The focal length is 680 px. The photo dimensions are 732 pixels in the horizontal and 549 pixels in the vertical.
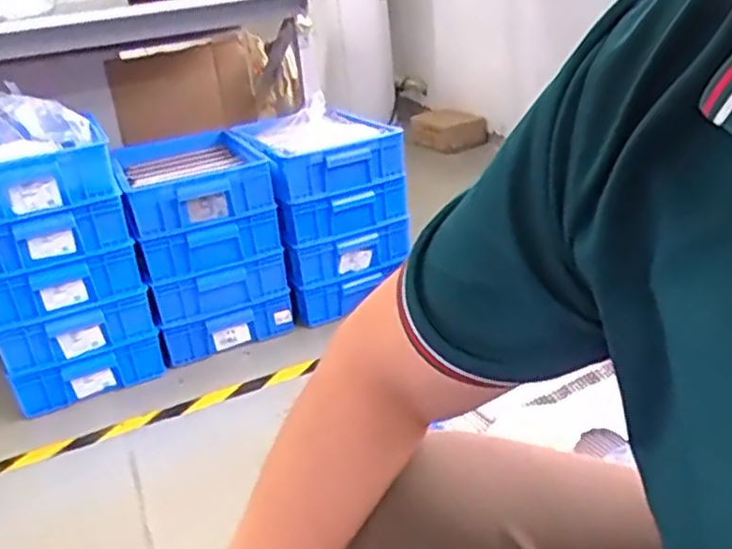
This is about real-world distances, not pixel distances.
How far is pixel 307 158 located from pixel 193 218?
269 millimetres

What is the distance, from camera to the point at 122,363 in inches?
53.97

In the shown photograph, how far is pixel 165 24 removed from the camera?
4.725 ft

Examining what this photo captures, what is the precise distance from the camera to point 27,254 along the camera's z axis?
121.8 cm

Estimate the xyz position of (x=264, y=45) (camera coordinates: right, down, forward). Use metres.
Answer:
(-0.326, -0.738, 2.178)

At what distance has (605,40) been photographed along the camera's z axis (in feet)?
0.89

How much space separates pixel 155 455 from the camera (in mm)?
1237

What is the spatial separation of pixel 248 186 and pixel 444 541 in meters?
1.07

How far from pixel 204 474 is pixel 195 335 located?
352 mm

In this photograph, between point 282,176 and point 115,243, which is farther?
point 282,176

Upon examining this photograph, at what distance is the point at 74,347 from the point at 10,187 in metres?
0.33

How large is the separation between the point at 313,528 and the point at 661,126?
30.5cm

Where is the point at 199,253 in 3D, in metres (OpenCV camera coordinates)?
(-0.345, -0.043, 1.394)

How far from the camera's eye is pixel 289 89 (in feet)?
6.75

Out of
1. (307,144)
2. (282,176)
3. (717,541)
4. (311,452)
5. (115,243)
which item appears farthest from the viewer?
(307,144)

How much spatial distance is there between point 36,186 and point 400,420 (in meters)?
1.01

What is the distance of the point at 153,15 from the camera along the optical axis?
4.550 feet

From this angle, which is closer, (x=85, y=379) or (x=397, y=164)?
(x=85, y=379)

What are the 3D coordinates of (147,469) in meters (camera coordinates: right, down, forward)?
(-0.394, 0.353, 1.217)

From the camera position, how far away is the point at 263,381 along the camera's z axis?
1400mm

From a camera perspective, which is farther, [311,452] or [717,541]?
[311,452]

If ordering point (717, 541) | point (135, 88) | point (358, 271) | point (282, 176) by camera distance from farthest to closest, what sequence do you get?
1. point (135, 88)
2. point (358, 271)
3. point (282, 176)
4. point (717, 541)

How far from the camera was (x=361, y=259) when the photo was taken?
157.7cm
